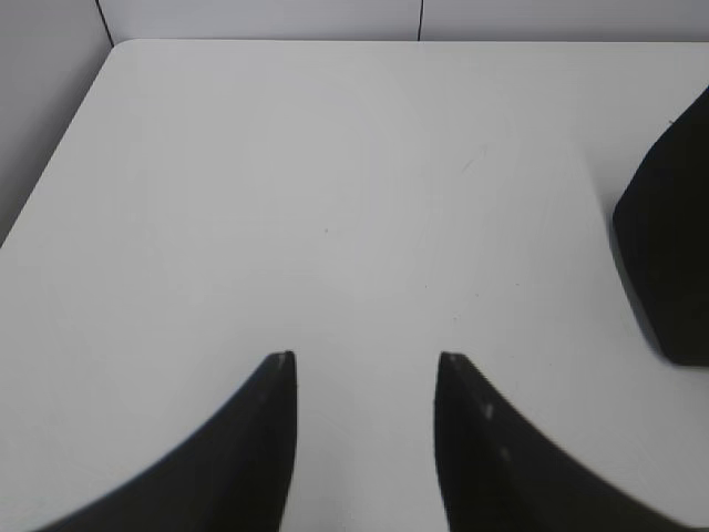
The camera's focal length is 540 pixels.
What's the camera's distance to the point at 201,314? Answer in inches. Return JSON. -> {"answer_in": 13.7}
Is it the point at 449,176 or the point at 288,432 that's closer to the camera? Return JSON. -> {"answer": "point at 288,432"}
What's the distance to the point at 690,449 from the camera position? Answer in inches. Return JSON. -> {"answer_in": 11.7}
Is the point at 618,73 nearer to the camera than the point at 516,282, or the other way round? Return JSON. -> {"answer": "point at 516,282"}
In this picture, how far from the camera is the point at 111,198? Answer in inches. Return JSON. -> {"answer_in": 16.4}
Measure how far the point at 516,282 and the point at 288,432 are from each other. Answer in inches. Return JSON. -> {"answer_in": 11.6}
